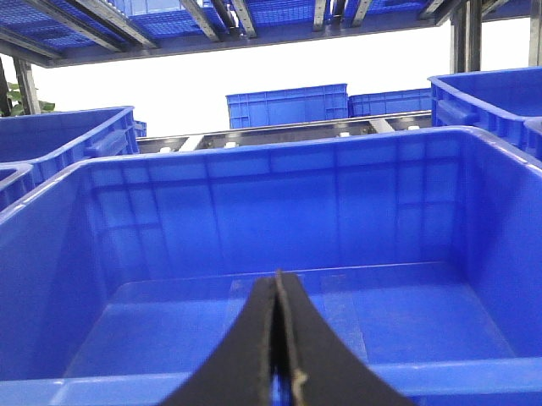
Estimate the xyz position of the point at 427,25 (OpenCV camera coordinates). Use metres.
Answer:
(0.756, -0.800, 2.005)

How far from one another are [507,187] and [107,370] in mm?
391

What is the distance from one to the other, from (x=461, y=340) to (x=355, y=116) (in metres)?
1.524

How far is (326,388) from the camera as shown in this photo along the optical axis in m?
0.065

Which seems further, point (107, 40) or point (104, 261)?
point (107, 40)

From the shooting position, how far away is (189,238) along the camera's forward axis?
487 mm

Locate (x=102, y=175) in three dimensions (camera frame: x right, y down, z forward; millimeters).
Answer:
(-183, -20, 461)

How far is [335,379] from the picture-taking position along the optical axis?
0.067 metres

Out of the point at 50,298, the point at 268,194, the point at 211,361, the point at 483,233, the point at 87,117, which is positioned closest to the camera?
the point at 211,361

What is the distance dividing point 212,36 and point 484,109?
1687 mm

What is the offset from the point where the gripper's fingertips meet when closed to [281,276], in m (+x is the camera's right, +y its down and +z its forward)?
(0.000, -0.010, -0.005)

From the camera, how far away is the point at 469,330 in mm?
388

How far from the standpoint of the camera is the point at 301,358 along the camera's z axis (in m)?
0.074

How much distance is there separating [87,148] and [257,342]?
56.8 cm

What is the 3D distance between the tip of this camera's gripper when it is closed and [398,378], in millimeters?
73

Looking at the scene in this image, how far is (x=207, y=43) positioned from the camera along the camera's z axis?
6.741ft

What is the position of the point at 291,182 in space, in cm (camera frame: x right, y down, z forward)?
(2.5, -1.2, 45.4)

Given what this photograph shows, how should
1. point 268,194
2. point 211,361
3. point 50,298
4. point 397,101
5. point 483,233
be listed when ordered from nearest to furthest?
point 211,361
point 50,298
point 483,233
point 268,194
point 397,101

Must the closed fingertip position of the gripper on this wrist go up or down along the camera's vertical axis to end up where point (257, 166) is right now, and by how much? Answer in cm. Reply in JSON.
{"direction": "up", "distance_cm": 6.1}

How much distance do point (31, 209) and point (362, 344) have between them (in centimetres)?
31.8

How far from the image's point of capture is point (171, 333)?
426 millimetres

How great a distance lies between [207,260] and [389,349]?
0.227 metres

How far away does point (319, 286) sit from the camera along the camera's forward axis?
46.9 centimetres

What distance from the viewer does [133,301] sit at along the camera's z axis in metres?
0.478

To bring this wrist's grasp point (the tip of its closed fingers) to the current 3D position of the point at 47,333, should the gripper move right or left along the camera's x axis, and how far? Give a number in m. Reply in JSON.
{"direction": "left", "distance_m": 0.196}

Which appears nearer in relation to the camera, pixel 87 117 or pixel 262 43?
pixel 87 117
